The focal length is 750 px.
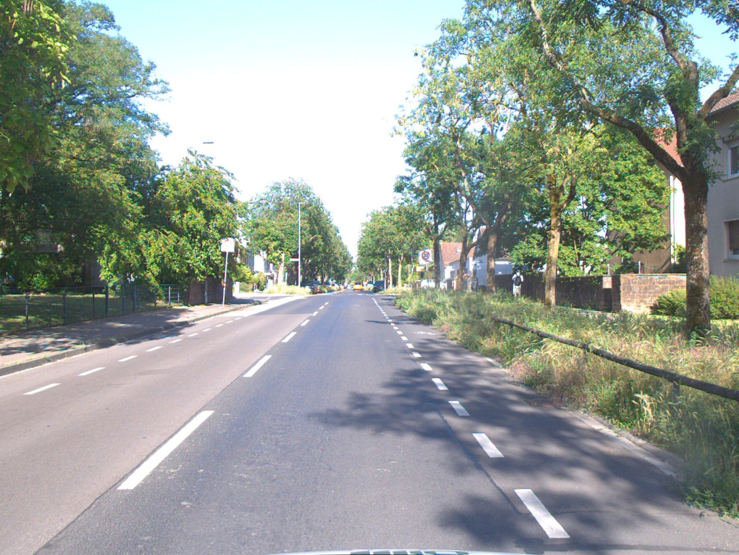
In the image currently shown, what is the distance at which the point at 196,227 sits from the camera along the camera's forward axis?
1469 inches

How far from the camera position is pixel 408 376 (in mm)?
11246

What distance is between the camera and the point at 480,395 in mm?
9509

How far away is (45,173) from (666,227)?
3367 cm

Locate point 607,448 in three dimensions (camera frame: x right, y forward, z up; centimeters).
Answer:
(211, 663, -145)

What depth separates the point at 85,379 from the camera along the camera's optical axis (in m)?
11.2

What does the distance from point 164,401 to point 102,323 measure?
50.9 feet

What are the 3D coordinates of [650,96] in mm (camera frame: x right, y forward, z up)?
(4200, 11132, 2577)

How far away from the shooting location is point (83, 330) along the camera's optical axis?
66.1 ft

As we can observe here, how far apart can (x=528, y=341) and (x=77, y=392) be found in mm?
7178

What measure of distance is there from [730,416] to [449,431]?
2.50 meters

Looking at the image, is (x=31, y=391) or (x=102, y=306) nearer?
(x=31, y=391)

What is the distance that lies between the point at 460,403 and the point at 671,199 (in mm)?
38415

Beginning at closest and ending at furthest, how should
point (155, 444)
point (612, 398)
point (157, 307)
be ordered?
1. point (155, 444)
2. point (612, 398)
3. point (157, 307)

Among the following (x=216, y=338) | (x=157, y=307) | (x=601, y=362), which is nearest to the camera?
(x=601, y=362)

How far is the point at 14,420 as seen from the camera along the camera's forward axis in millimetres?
7820

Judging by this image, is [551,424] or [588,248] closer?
[551,424]

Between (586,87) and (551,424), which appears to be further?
(586,87)

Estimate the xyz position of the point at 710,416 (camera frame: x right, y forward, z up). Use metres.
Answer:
(2.97, 6.51, -1.15)

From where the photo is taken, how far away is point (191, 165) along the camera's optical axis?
120 feet

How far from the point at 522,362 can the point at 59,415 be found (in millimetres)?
6801

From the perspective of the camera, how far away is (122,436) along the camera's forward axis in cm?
689

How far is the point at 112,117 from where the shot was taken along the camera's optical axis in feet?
98.4
